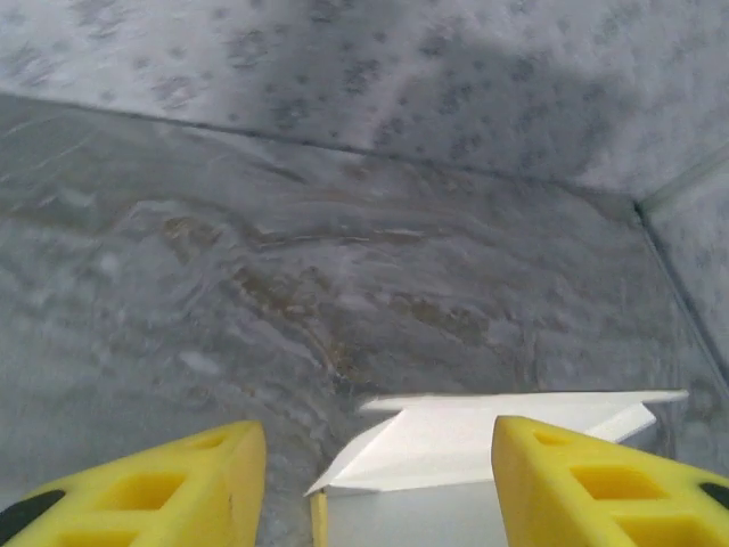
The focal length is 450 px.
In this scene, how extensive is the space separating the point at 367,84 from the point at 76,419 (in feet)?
1.288

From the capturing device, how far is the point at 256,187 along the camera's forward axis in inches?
18.07

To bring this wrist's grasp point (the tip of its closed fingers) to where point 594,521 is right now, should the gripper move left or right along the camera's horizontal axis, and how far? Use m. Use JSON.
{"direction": "right", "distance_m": 0.026}

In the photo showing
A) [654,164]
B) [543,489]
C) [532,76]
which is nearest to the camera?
[543,489]

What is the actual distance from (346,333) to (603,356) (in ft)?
1.113

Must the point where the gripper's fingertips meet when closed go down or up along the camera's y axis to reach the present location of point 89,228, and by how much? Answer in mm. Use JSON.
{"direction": "up", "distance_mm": 73}

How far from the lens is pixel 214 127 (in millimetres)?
474

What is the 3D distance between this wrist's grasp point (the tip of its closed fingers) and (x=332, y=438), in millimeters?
299

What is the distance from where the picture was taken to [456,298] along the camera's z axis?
49.9cm

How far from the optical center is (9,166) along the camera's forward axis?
1.208 feet

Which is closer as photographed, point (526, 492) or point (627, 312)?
point (526, 492)

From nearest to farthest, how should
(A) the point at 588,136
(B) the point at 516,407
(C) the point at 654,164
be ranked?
(B) the point at 516,407 < (A) the point at 588,136 < (C) the point at 654,164

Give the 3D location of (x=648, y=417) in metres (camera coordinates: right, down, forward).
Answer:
(0.207, 0.107, 0.329)

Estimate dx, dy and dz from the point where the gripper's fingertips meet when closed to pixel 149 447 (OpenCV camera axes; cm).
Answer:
(-15.9, 8.9, 22.4)

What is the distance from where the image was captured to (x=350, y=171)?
523mm

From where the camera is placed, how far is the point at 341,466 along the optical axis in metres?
0.306

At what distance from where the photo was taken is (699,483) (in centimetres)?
6.2

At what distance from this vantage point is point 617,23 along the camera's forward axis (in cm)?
45.4

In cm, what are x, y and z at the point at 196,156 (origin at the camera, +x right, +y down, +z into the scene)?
(-17.4, -11.8, 44.7)

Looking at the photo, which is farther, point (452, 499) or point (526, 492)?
point (452, 499)

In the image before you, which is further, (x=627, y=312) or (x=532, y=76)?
(x=627, y=312)

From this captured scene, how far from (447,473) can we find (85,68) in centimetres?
46.6

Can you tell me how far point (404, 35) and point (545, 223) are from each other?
336 mm

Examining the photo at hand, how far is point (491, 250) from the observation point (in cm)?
55.7

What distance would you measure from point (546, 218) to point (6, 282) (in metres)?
0.612

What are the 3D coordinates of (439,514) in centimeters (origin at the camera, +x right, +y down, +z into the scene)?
(5.9, 20.4, 37.7)

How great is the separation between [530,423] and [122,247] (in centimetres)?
38.0
